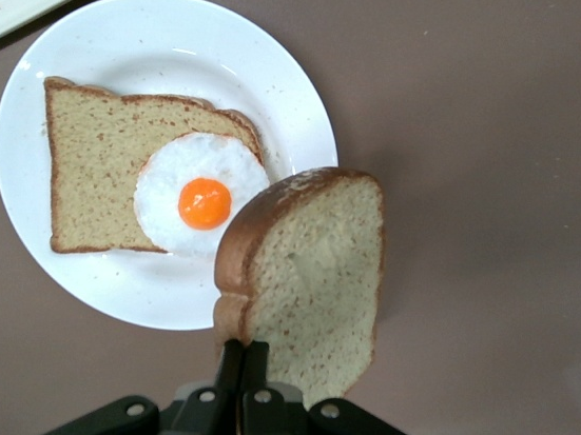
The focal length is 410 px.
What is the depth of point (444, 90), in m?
0.280
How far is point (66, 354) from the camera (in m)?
0.349
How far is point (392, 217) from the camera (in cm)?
30.8
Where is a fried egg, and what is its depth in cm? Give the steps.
Position in the image: (200, 197)
Opposite edges: (153, 243), (234, 138)
Apparent size = sqrt((234 - 153)**2 + (243 - 138)**2) = 133 px
Physical size ~ 9.0 cm
Depth = focal length * physical size / apparent size = 410 * 9.0 / 133 = 27.7 cm
